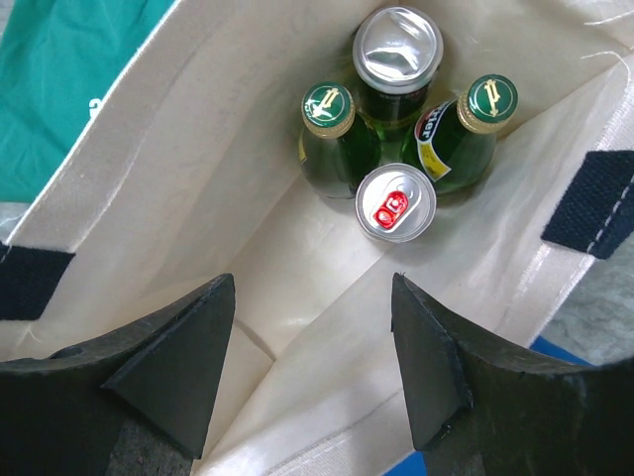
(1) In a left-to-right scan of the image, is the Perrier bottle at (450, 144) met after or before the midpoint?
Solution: after
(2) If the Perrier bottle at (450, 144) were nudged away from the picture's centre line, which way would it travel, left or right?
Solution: right
